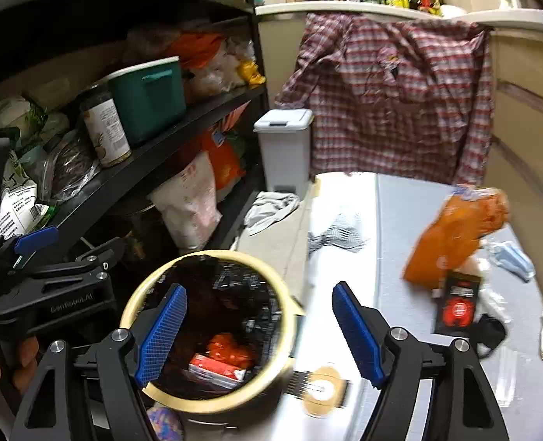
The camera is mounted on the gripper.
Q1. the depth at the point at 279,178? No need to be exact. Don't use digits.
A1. Ninety-nine centimetres

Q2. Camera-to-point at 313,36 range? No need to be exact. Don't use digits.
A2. Seventy-four centimetres

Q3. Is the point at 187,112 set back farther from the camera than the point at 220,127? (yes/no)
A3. No

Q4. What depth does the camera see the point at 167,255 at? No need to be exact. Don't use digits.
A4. Sixty-six centimetres

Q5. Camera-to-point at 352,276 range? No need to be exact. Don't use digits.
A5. Thirty-two centimetres

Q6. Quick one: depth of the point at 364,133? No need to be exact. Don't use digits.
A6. Ninety-six centimetres

